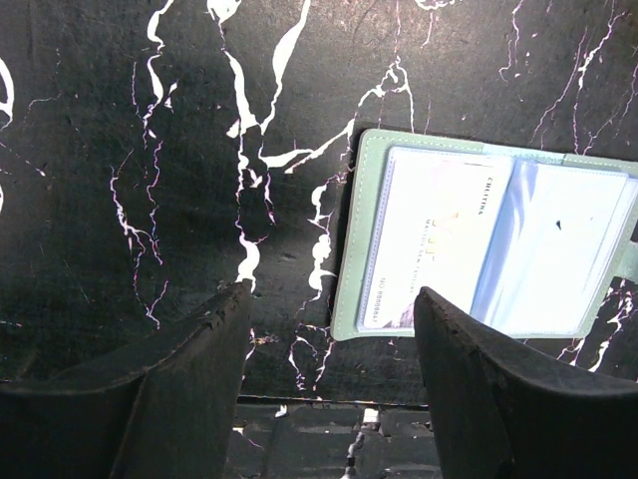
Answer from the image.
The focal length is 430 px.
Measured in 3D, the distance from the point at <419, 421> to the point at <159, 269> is one hundred seventy-eight millimetres.
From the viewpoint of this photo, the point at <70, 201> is one hundred seventy-eight millimetres away.
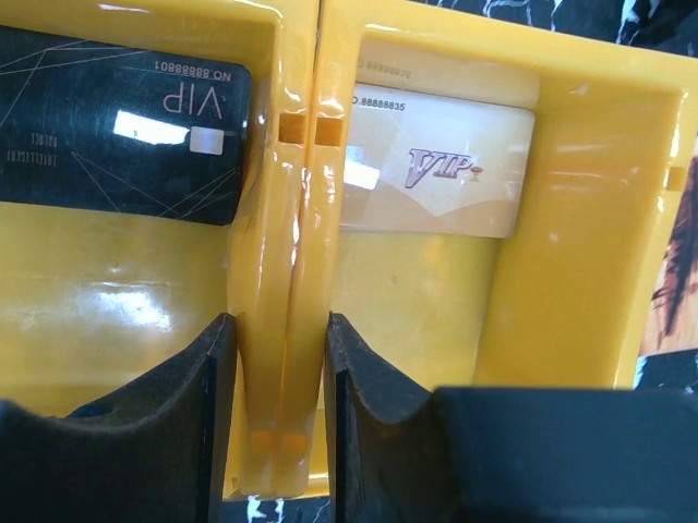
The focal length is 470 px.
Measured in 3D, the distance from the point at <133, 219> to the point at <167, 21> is eighty-three millimetres.
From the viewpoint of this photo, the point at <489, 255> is two hundred twenty-six millimetres away.
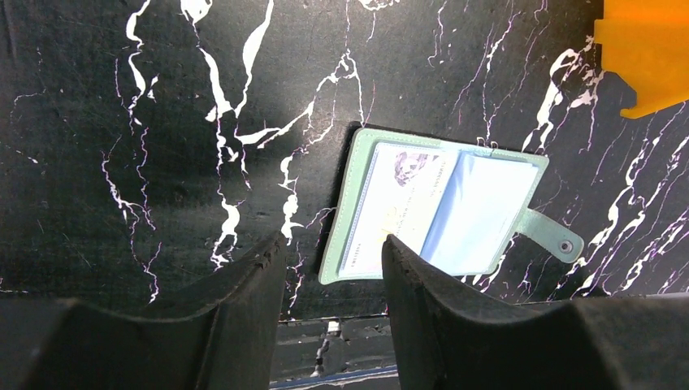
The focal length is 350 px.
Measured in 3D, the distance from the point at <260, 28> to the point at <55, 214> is one hundred twenty-nine millimetres.
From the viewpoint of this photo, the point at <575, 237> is two hundred forty-eight millimetres away.
